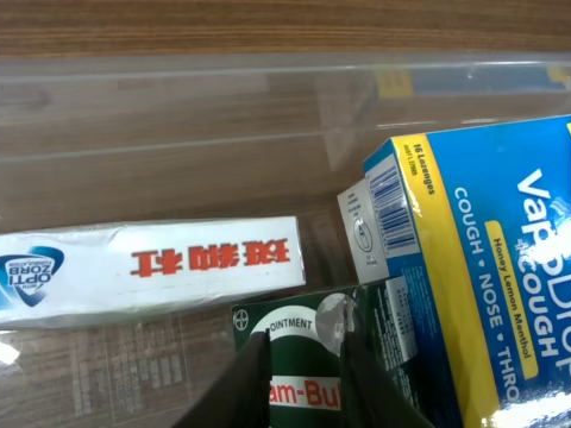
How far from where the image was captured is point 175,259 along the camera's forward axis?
0.113 m

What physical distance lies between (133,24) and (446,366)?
0.648ft

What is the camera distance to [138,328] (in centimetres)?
15.9

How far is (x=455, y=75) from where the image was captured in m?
0.109

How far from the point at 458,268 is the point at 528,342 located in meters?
0.029

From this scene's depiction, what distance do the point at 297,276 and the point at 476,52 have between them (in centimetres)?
20.0

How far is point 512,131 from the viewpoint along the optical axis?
120 millimetres

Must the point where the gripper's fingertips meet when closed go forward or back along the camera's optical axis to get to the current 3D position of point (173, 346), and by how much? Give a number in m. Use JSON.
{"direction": "forward", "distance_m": 0.065}

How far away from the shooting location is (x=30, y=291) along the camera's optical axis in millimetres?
104

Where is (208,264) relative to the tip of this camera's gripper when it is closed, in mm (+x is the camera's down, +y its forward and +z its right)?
(-19, 20, -27)

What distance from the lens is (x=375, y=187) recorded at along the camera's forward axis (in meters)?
0.128

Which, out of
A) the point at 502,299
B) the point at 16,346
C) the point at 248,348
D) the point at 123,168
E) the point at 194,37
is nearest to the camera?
the point at 248,348

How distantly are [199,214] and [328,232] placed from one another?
60mm

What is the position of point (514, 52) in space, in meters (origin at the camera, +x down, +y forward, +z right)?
(-0.104, 0.238, 0.147)

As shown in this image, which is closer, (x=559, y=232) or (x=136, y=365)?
(x=559, y=232)

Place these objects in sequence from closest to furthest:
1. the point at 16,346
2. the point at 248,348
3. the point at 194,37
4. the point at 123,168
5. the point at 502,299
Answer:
the point at 248,348 → the point at 502,299 → the point at 16,346 → the point at 123,168 → the point at 194,37

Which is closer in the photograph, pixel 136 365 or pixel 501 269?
pixel 501 269

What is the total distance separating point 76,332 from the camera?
6.07 inches

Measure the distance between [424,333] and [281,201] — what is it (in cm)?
9.3

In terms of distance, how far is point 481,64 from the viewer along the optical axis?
10.5cm

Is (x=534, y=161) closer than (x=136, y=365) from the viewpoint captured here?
Yes

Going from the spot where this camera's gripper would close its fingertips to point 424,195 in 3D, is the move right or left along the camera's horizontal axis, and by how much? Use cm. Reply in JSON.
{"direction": "right", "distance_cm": 3.5}

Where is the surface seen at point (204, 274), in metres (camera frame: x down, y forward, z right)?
(0.018, 0.115, -0.024)

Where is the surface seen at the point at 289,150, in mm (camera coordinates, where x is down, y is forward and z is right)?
(-31, 190, 2)

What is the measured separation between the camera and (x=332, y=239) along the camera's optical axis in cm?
18.4

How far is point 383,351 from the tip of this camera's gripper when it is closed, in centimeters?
2.6

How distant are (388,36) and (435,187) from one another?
0.146 meters
